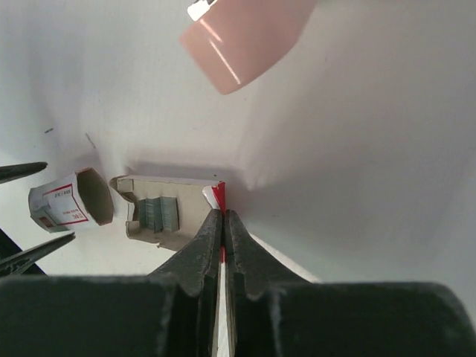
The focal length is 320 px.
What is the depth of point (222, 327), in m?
0.170
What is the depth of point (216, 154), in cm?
15.1
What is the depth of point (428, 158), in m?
0.102
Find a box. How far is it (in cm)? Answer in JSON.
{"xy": [71, 201], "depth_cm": 20.0}
